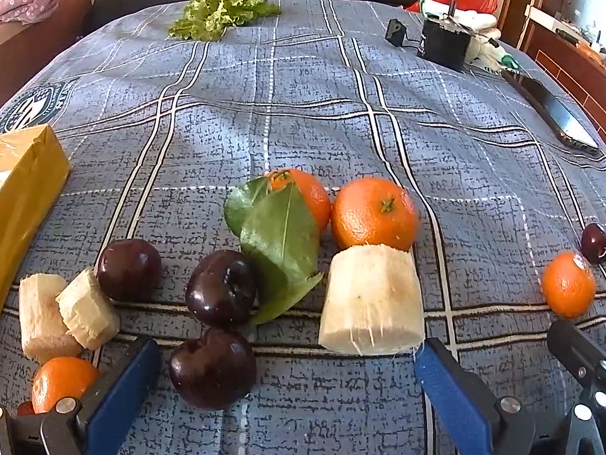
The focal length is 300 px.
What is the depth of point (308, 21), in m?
0.33
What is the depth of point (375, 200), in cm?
11.3
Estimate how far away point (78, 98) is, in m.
0.22
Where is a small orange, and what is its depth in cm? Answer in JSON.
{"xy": [372, 210], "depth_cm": 11.2}
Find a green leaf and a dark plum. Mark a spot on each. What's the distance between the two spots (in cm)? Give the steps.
Green leaf: pixel (242, 199), depth ~ 11.6 cm
Dark plum: pixel (212, 367), depth ~ 8.7 cm
Gap across the image ~ 5.7 cm
Depth gap = 11.6 - 8.7 = 2.9 cm
Total distance = sqrt(gap across the image**2 + depth gap**2) = sqrt(5.7**2 + 2.9**2) = 6.4 cm
